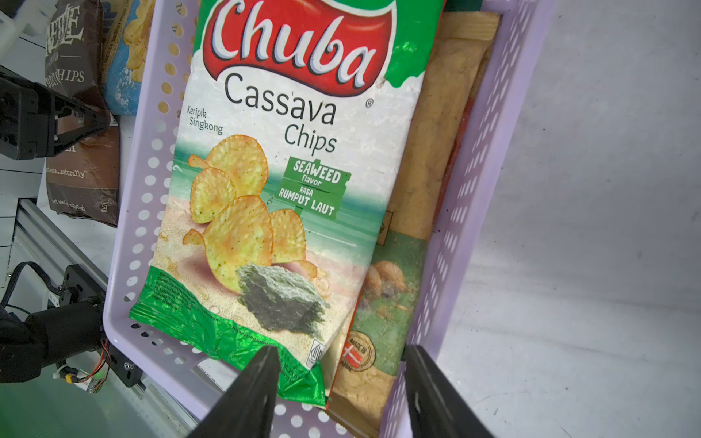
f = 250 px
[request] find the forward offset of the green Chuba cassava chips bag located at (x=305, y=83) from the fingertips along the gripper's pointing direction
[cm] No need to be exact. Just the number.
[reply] 11
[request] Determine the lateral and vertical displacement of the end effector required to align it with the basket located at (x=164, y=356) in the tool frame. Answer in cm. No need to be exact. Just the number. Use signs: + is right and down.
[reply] [-14, 9]
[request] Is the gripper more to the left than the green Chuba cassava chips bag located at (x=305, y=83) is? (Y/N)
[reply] N
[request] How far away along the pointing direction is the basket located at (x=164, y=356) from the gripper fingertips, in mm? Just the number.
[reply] 67
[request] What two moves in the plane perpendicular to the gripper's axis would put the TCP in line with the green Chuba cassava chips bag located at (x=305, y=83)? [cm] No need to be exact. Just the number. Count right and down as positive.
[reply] [-2, -9]
